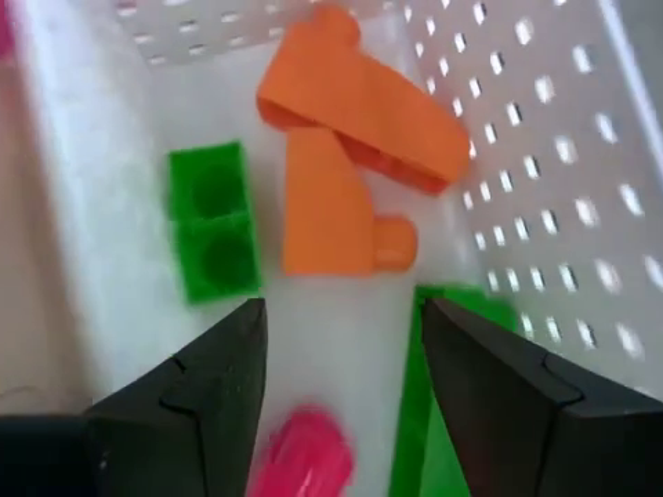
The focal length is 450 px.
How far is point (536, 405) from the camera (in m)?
0.062
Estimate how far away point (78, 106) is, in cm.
11.5
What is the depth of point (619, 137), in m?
0.118
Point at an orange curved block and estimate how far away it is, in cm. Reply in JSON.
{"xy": [330, 89], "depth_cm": 19.8}
